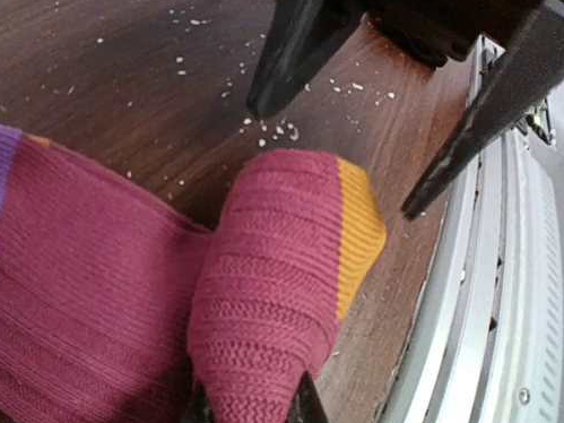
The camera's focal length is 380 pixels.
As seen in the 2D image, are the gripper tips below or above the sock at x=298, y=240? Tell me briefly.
In the 2D image, the gripper tips are below the sock at x=298, y=240.
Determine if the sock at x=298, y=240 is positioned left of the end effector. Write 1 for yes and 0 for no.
0
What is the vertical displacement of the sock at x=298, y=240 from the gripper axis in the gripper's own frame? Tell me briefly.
About 1.6 inches up.
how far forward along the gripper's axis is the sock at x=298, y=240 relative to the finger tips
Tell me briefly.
0.5 inches.
